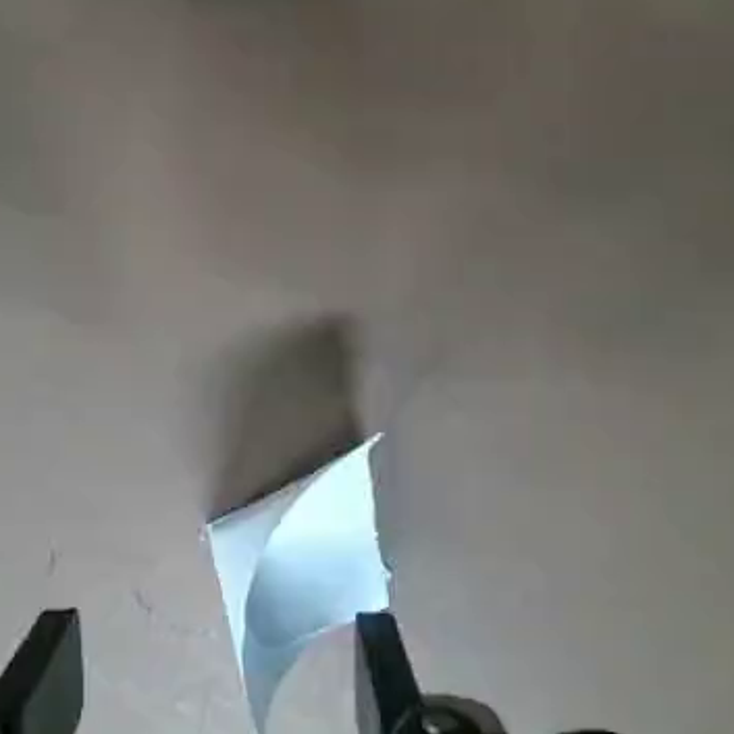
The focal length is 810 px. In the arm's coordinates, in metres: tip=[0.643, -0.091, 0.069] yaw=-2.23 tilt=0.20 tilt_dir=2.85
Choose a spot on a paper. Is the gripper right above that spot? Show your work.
Paper: at (298, 564)
Spot straight below the gripper: (218, 494)
Offset right in the image ≈ 0.021 m
Offset up in the image ≈ -0.019 m
Image right, in the arm's axes = (cos(yaw), sin(yaw)) = (cos(-2.23), sin(-2.23)) = (-0.612, -0.790)
Image up, in the arm's axes = (-sin(yaw), cos(yaw)) = (0.790, -0.612)
Move = offset right * image right + offset up * image up = 0.021 * (-0.612, -0.790) + (-0.019) * (0.790, -0.612) = (-0.028, -0.005) m
Target = tip + move = (0.643, -0.091) + (-0.028, -0.005) = (0.615, -0.096) m
Length of the move = sqrt((-0.028)^2 + (-0.005)^2) = 0.028 m
Lined up (within 0.02 m)? 0.028 >= 0.02, so no
